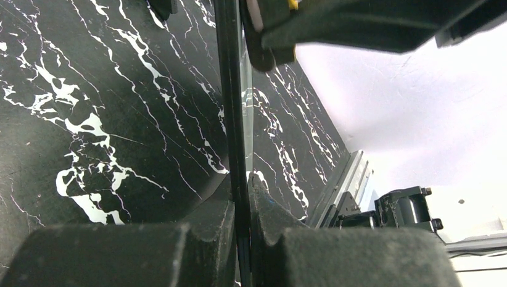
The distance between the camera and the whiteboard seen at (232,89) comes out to seventy-eight millimetres.
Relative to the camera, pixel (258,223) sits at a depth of seventy-eight millimetres.
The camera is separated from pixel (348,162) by six hundred thirty-one millimetres.
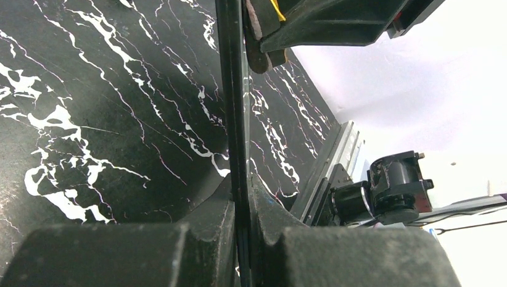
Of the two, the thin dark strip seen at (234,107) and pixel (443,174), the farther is pixel (443,174).
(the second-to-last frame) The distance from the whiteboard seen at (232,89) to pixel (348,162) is six hundred one millimetres.
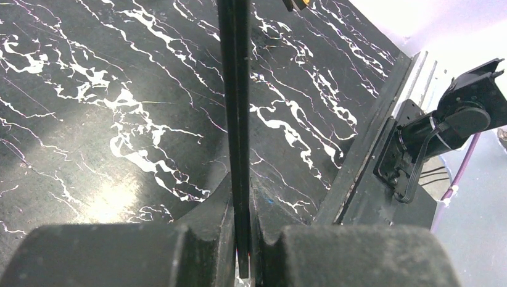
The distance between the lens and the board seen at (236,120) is sixty-three millimetres.
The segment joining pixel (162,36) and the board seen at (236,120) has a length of three hundred four millimetres.
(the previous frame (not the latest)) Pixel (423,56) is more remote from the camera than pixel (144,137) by two hundred ninety-six millimetres.
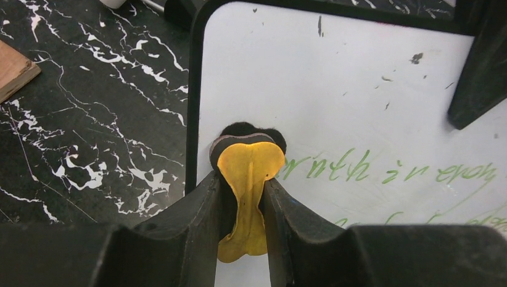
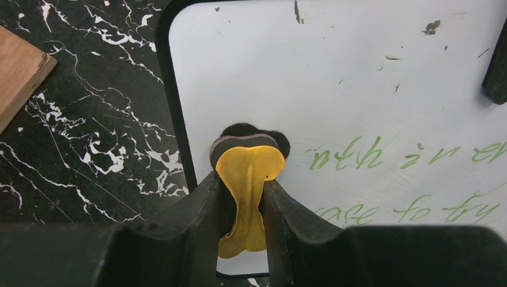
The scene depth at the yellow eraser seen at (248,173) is one hundred twenty-five millimetres.
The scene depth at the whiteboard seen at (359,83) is one hundred fifteen millimetres.
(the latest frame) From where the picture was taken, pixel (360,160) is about one hundred forty-three millimetres away.
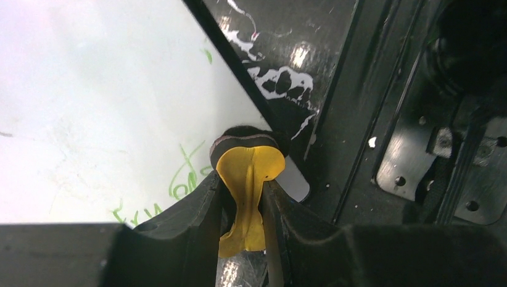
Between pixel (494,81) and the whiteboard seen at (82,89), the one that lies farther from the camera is pixel (494,81).
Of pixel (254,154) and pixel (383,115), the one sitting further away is pixel (383,115).
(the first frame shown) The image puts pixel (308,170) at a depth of four hundred sixty-three millimetres.
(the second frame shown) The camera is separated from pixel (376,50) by five hundred seventy-nine millimetres.
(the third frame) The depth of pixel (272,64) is three hundred eighty-two millimetres.
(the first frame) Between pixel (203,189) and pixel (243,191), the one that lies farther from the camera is pixel (203,189).
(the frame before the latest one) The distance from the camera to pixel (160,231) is sixty-six millimetres.
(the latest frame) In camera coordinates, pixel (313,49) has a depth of one hundred ninety-one millimetres.
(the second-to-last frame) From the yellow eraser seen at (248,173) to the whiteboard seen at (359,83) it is sixty-three millimetres.
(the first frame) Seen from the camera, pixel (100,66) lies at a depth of two hundred forty-seven millimetres.
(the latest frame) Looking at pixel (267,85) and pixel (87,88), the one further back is pixel (267,85).
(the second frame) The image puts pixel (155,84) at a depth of two hundred ninety millimetres.
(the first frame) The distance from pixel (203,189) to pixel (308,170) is two hundred thirty-three millimetres.
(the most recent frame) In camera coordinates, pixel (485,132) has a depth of one hundred fifty-seven millimetres.
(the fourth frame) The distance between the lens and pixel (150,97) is two hundred sixty-seven millimetres.
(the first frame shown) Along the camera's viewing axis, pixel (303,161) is four hundred sixty-four millimetres out.
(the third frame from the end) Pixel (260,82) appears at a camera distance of one hundred thirty-one millimetres.
